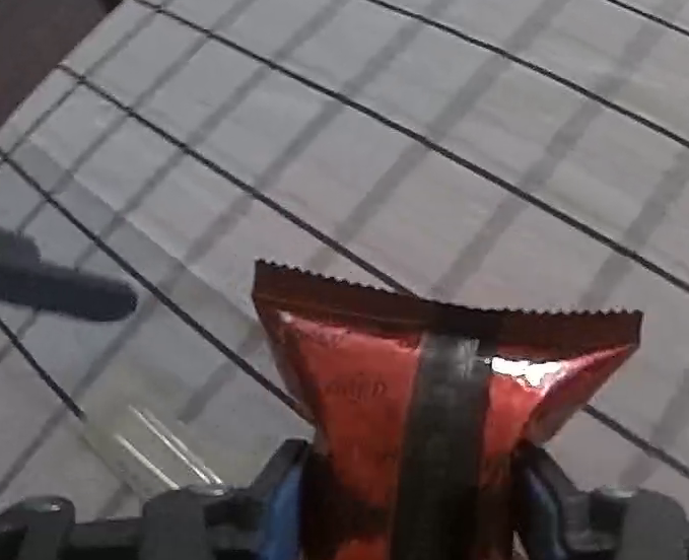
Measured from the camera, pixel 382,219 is 0.24 m away.
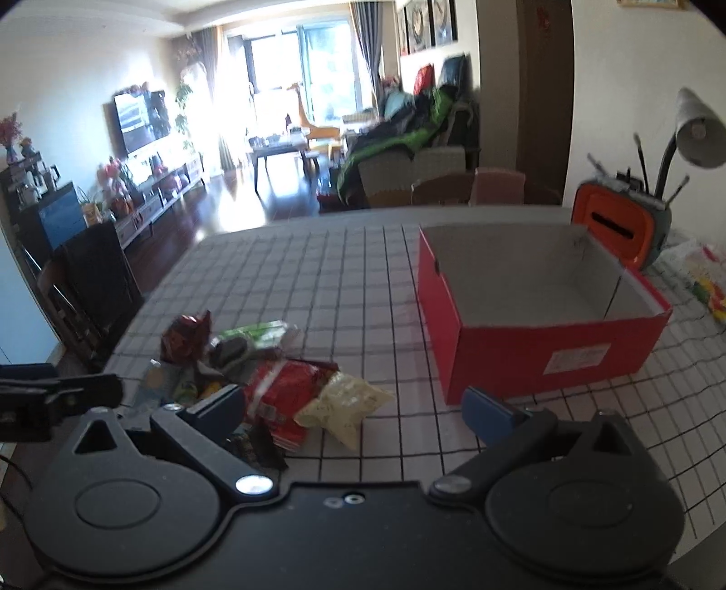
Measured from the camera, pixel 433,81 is 2.55 m away.
